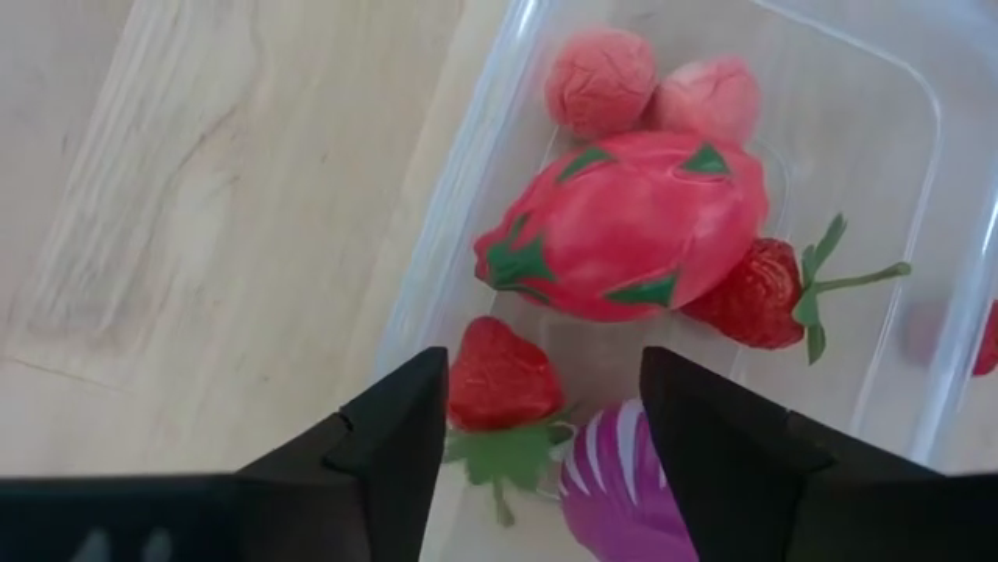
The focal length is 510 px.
Depth estimate for the big red fruit at (632,220), please. Round it. Tell me briefly. Along the camera's viewing axis, the big red fruit at (632,220) is 0.11m out.
For alignment with the big red fruit at (632,220), would you move the gripper left or right? Tell me briefly. The big red fruit at (632,220) is positioned to the gripper's right.
Estimate the straight-line distance from the gripper tips to the magenta striped ball at (624,484). Round it. Tell me briefly. The magenta striped ball at (624,484) sits 0.04m from the gripper's fingertips.
